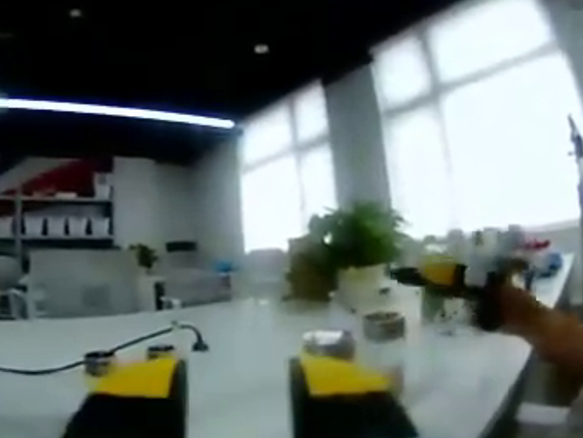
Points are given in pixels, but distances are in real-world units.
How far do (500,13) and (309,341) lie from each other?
2862 millimetres

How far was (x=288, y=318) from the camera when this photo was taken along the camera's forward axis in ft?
3.45

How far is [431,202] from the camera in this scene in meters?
2.75

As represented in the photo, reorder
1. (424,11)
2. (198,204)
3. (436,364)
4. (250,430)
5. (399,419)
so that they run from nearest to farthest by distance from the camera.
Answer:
(399,419)
(250,430)
(436,364)
(424,11)
(198,204)

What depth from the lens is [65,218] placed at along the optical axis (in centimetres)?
444.3

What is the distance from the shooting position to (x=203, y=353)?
71.1cm

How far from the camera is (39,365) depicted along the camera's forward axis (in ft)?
1.74

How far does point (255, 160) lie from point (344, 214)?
3.56 m

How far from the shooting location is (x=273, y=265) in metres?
1.29

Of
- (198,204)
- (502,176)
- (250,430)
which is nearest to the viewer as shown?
(250,430)

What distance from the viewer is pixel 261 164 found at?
459.6 cm

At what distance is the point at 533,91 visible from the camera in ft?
6.54

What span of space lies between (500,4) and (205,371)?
295.8 cm

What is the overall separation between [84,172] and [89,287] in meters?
4.09

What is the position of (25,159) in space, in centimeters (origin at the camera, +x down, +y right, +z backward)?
(-84.9, -389.2, -422.0)

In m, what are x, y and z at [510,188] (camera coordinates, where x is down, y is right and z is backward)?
(-0.185, 1.559, -2.206)

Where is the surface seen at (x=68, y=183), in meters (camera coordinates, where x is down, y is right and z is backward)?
(-0.500, -3.275, -4.599)

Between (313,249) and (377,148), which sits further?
(377,148)

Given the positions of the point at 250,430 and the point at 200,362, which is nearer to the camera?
the point at 250,430

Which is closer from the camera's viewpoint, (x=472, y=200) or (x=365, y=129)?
(x=472, y=200)

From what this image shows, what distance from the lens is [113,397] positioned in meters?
0.09

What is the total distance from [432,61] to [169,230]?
14.600ft

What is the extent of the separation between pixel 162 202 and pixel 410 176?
4.00 meters
